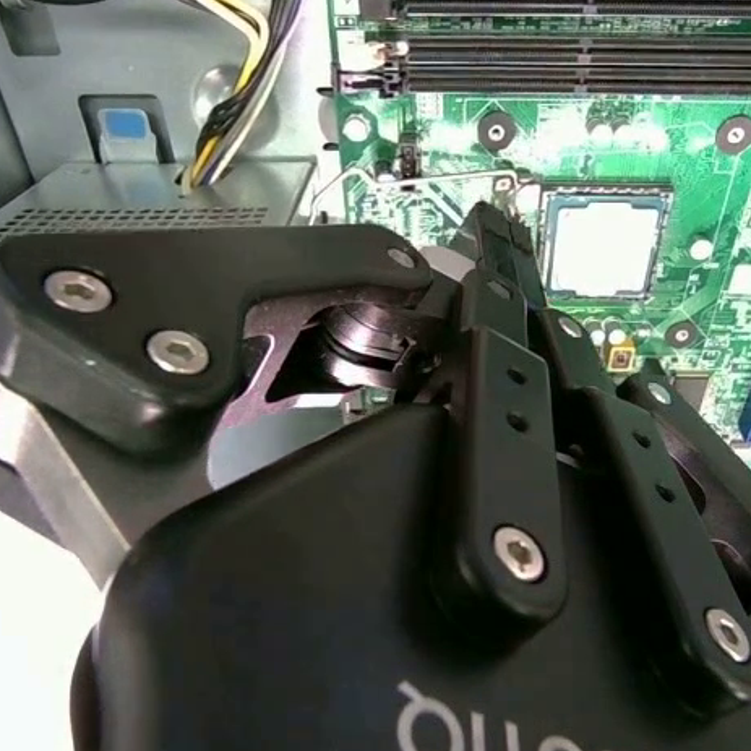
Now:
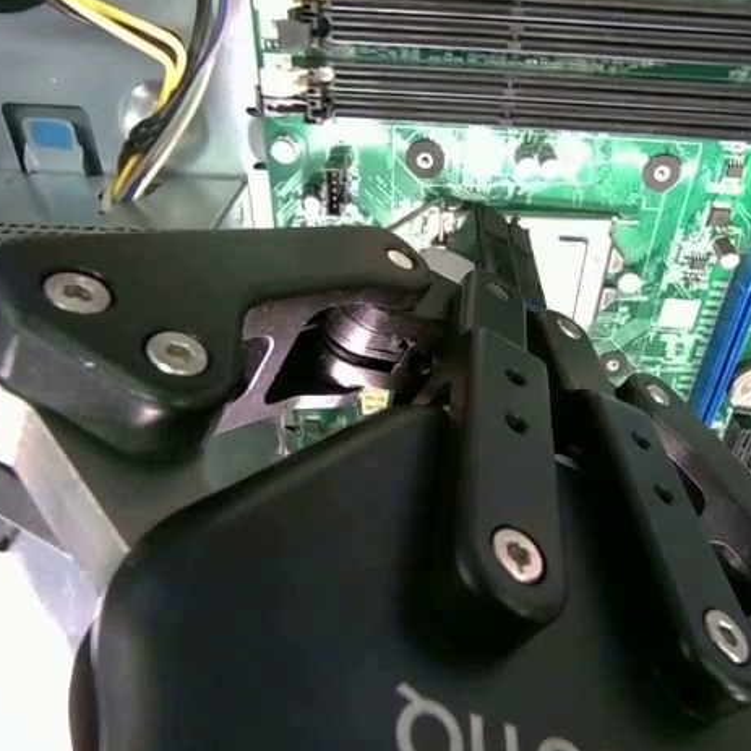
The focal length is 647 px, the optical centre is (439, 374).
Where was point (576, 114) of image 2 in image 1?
[650, 77]
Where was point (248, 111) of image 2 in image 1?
[320, 91]
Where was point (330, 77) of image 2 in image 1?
[404, 50]
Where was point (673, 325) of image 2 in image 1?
[744, 291]
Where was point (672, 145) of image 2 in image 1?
[747, 105]
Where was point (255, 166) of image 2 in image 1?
[324, 147]
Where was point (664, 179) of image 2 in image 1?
[737, 141]
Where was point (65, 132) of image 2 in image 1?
[139, 121]
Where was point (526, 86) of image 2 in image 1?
[601, 51]
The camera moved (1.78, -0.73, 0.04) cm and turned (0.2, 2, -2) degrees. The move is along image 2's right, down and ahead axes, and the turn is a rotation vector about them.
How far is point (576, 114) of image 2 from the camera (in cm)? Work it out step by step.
Same point in image 1: (650, 77)
Lens distortion: small
Corrected for the turn = (650, 77) rotated by (-0.2, -2, 2) degrees = (635, 90)
Parallax in x = 635 - 576 = 59 px
Pixels from centre = 635 - 439 = 196 px
Depth = (focal length * move right - pixels from centre * move ahead) / parallax = (647 * 1.78 - 196 * 0.04) / 59 = (1151.66 - 7.84) / 59 = 1143.82 / 59 = 19.4 cm
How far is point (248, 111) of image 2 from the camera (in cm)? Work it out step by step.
Same point in image 1: (320, 91)
Lens distortion: small
Corrected for the turn = (320, 91) rotated by (-0.2, -2, 2) degrees = (307, 87)
Parallax in x = 307 - 248 = 59 px
Pixels from centre = 307 - 439 = -132 px
Depth = (focal length * move right - pixels from centre * move ahead) / parallax = (647 * 1.78 - (-132) * 0.04) / 59 = (1151.66 - (-5.28)) / 59 = 1156.94 / 59 = 19.6 cm
